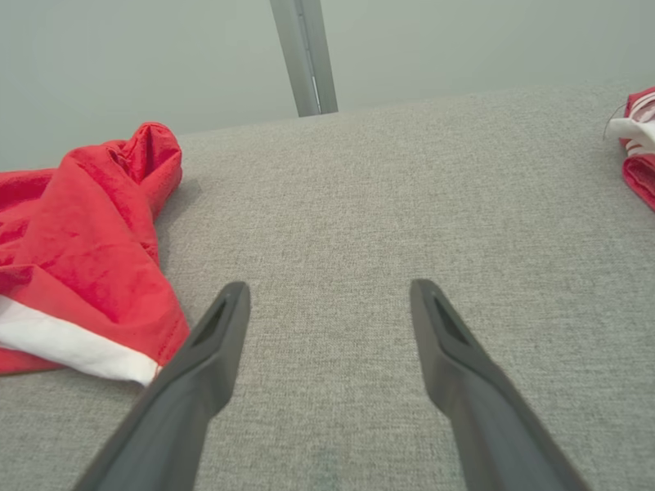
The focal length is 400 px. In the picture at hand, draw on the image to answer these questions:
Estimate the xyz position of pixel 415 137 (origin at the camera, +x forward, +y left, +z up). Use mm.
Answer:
(296, -64, 78)

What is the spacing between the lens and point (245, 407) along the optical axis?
157 millimetres

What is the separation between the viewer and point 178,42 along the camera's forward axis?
2.033 feet

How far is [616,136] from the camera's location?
23.4cm

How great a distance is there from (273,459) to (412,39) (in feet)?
1.964

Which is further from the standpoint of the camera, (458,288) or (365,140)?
(365,140)

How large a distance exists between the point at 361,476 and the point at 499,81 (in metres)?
0.619

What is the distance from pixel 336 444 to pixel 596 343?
0.105 m

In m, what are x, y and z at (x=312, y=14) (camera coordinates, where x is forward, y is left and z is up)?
(0.585, 0.021, 0.331)

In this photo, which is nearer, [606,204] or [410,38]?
[606,204]

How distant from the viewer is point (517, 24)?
1.834 feet

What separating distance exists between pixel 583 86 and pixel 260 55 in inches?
18.09

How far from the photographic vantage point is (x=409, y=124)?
318mm

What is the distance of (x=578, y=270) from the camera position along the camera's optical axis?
179 millimetres

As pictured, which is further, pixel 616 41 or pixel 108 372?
pixel 616 41

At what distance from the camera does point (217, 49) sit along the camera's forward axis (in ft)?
2.042

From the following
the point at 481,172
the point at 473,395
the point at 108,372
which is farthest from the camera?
the point at 481,172

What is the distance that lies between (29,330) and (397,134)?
0.260 m

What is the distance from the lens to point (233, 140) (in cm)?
36.4

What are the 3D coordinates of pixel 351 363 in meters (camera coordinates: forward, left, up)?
(0.164, -0.010, -0.049)

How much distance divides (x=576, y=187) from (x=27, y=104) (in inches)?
33.76

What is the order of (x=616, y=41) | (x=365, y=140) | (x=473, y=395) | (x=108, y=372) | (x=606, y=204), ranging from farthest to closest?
(x=616, y=41) > (x=365, y=140) > (x=606, y=204) > (x=108, y=372) > (x=473, y=395)

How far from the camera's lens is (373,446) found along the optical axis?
0.461 feet
